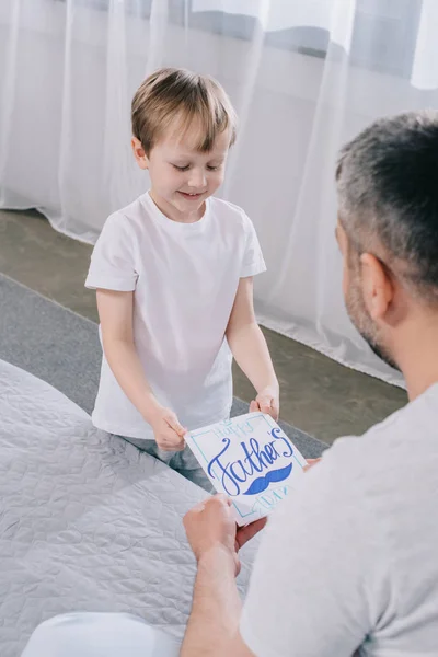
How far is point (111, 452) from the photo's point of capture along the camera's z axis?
1.61 metres

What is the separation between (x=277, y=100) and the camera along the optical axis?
279 cm

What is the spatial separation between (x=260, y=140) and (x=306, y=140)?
17 cm

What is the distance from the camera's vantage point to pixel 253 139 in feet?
9.43

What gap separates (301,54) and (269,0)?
0.18 metres

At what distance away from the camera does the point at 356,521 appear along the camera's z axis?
80cm

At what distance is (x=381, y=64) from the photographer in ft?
8.21

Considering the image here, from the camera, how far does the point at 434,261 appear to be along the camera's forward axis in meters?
0.84

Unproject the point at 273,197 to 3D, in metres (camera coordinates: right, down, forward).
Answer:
(0.18, -0.43, 2.91)

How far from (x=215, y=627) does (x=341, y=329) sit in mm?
1860

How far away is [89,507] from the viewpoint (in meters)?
1.48

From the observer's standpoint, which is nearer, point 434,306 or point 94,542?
point 434,306

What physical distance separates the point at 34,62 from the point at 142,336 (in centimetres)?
229

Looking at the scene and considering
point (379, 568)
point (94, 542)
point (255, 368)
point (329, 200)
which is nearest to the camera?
point (379, 568)

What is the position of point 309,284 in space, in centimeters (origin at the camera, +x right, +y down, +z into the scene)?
(29, -14, 290)

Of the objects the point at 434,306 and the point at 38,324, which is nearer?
the point at 434,306

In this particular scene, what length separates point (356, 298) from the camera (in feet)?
3.07

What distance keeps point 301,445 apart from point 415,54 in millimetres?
1093

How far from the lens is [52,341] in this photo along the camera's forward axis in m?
2.77

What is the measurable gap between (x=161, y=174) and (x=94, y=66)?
2003 mm

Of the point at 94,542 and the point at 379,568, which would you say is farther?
the point at 94,542

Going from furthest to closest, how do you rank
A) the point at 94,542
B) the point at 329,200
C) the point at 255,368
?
1. the point at 329,200
2. the point at 255,368
3. the point at 94,542

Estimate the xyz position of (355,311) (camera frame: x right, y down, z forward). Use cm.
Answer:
(15, -2, 95)
